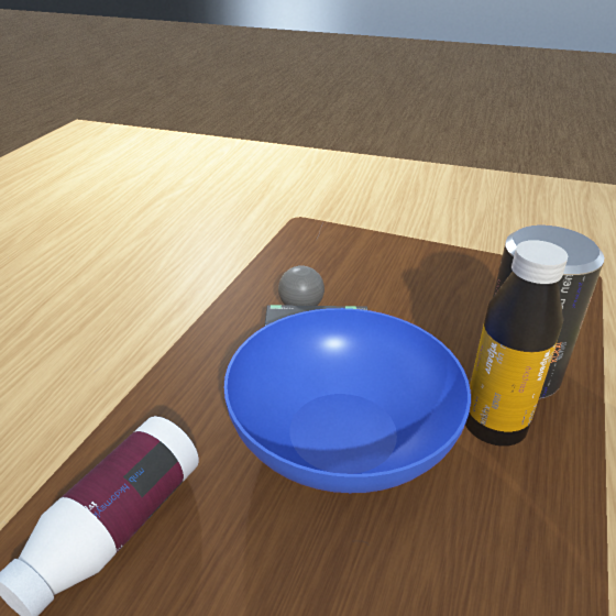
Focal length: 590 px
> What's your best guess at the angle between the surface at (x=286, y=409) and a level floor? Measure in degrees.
31
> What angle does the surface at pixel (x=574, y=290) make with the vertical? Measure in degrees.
0
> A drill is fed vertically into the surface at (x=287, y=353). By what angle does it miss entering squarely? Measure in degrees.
52
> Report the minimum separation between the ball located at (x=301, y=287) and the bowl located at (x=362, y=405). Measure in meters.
0.062
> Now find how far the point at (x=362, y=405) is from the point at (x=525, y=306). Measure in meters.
0.149
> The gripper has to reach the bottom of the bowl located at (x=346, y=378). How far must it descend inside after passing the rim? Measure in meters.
0.051
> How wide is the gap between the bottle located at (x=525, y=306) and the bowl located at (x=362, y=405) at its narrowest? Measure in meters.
0.009
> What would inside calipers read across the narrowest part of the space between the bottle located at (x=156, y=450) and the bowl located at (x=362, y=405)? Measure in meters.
0.028
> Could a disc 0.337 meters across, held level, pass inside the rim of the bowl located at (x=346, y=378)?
No.
